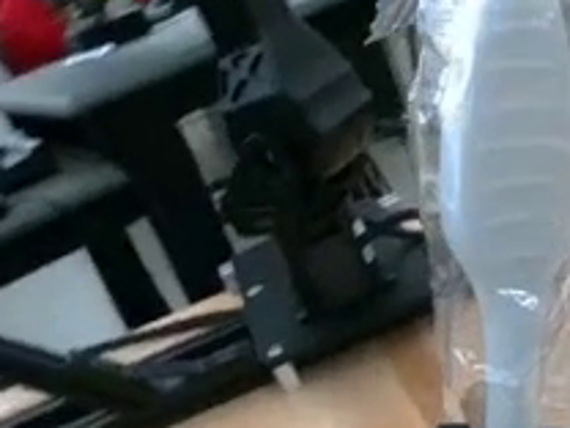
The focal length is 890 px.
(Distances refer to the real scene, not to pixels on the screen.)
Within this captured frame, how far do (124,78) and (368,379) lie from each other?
0.60 m

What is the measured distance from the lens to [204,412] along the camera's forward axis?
54.7cm

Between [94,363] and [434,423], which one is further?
[94,363]

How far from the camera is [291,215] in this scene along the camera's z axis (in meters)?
0.52

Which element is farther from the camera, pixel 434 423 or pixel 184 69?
pixel 184 69

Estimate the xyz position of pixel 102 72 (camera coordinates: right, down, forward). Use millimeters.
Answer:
(-210, -164, 1126)

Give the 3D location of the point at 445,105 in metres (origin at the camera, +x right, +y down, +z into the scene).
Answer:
(0.018, -0.012, 0.100)

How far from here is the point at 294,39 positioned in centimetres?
50.9

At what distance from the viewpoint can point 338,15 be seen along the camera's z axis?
1061 mm

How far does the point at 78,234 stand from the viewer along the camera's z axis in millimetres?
957

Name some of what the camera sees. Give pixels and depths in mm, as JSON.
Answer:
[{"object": "wrapped white-headed toothbrush", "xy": [502, 146], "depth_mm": 97}]

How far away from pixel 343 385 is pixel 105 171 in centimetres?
54.3

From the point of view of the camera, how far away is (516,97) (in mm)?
97

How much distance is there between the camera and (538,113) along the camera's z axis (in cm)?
9.7

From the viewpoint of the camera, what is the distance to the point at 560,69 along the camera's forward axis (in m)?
0.10

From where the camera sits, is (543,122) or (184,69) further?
(184,69)

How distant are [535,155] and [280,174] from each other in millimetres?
414

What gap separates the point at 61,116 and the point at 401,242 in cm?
52.1
